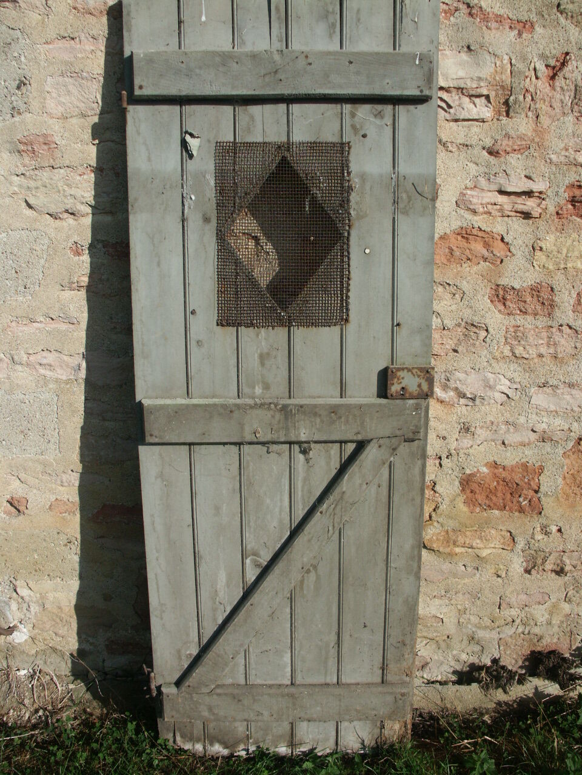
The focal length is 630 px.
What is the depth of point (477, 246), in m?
1.654
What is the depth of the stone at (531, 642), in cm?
206.8
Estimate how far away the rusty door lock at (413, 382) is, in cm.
162.1
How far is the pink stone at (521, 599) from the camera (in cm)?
199.9
